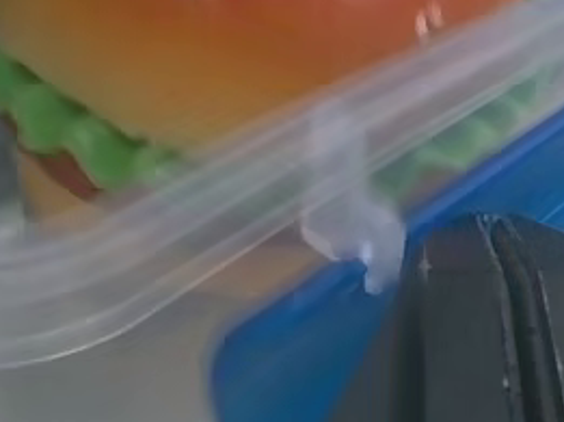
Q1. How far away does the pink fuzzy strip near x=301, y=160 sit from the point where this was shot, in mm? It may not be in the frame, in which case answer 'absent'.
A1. absent

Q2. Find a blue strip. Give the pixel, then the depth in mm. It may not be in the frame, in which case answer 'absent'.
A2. x=549, y=178, 125 mm

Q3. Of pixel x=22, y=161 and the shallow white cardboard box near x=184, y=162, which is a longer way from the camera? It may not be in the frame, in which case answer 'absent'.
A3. absent

